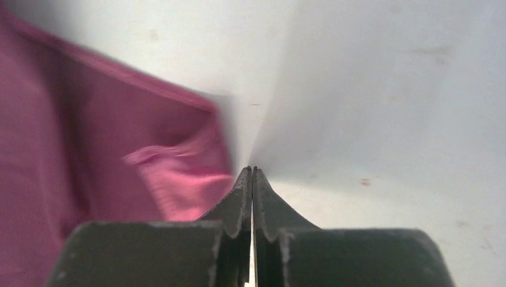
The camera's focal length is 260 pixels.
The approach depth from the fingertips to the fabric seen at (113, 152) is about 19 mm.
